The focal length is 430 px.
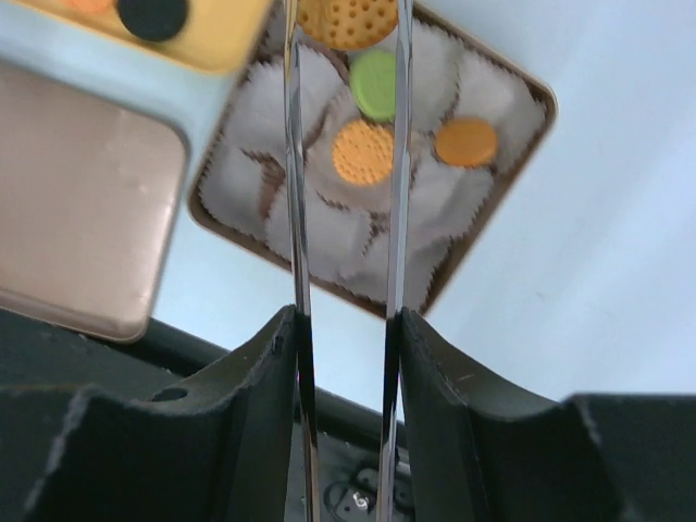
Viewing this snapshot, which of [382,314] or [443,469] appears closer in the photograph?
[443,469]

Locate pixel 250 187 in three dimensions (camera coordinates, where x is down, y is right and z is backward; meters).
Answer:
(-0.055, -0.074, -0.309)

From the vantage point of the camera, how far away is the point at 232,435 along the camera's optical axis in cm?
6.1

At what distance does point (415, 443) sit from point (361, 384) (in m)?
0.292

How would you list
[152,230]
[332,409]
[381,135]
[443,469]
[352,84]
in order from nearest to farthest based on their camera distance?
1. [443,469]
2. [352,84]
3. [381,135]
4. [152,230]
5. [332,409]

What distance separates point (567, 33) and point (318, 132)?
0.186 m

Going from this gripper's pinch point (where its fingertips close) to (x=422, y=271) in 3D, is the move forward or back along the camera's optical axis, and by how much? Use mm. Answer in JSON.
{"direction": "forward", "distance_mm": 166}

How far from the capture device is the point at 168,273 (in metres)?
0.349

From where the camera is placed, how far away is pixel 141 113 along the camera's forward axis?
0.309 m

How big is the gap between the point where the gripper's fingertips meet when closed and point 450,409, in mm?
87

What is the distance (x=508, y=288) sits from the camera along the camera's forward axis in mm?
352

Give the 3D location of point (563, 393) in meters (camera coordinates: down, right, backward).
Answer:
(0.118, 0.192, -0.384)

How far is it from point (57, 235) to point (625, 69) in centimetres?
44.7

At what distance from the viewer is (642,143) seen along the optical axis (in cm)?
31.4

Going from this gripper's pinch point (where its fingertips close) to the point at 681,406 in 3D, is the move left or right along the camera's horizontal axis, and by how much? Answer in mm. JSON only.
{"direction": "right", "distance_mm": 27}

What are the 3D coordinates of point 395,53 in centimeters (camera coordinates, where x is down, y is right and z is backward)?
(-14.1, 2.8, -28.3)

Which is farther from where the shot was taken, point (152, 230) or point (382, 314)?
point (152, 230)

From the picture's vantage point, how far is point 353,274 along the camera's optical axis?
0.314 meters

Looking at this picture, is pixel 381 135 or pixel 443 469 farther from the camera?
pixel 381 135

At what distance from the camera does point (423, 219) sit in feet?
1.012

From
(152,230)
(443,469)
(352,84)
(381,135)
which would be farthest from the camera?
(152,230)

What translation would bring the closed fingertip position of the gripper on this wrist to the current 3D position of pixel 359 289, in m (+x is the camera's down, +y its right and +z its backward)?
(0.002, 0.006, -0.166)

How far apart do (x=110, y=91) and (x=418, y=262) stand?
256 millimetres

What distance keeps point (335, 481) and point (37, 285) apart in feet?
1.050

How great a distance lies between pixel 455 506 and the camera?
0.070 meters

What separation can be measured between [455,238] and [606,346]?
0.601 feet

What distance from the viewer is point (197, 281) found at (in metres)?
0.352
